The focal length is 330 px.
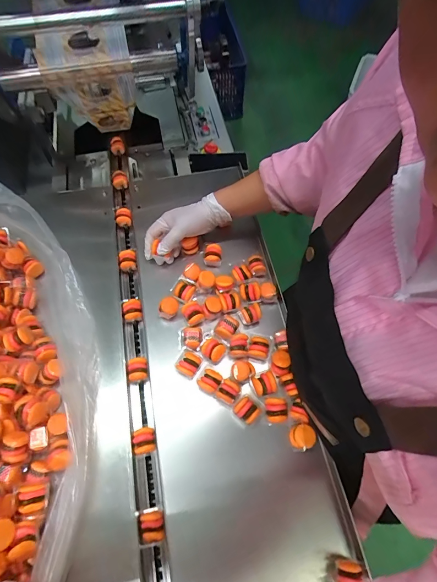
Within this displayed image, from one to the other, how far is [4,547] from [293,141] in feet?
8.823

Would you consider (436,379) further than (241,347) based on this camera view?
No

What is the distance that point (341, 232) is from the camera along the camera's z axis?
0.305 m

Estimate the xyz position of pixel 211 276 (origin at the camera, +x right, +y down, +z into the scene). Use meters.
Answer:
(-0.012, -0.025, 0.554)

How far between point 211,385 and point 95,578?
0.868 ft

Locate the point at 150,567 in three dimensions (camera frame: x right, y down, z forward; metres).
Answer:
(-0.086, 0.351, 0.417)

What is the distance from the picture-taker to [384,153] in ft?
0.895

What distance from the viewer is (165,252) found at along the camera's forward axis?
1.822 ft

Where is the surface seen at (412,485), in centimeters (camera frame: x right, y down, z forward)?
(13.3, 13.3, 22.6)

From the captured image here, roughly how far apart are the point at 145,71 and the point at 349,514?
29.78 inches

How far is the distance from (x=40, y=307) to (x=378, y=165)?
0.530 meters

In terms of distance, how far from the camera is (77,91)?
0.592 meters

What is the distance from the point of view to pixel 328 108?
250.4 centimetres

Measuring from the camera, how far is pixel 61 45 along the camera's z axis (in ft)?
1.766

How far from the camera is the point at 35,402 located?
43.2 cm

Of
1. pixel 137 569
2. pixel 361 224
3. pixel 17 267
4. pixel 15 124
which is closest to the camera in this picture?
pixel 361 224

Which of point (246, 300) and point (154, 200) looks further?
point (154, 200)

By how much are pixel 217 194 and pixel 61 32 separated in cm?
33.2

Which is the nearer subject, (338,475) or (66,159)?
(338,475)

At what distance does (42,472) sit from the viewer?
0.422 metres

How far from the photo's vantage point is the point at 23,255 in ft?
1.794

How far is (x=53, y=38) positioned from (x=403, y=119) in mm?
533

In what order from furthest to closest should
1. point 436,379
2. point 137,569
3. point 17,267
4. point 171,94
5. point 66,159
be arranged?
point 171,94
point 66,159
point 17,267
point 137,569
point 436,379
